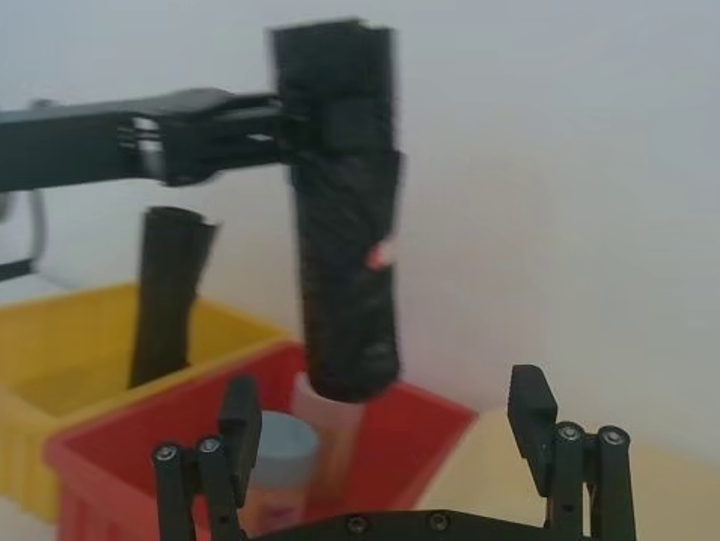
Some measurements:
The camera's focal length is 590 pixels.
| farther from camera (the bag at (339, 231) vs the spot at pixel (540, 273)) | the spot at pixel (540, 273) |
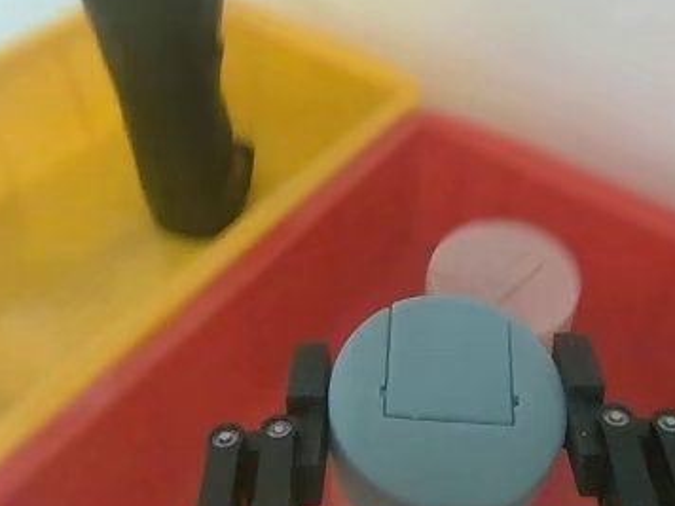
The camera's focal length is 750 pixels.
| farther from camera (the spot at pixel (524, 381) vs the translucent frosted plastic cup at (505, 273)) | the translucent frosted plastic cup at (505, 273) |
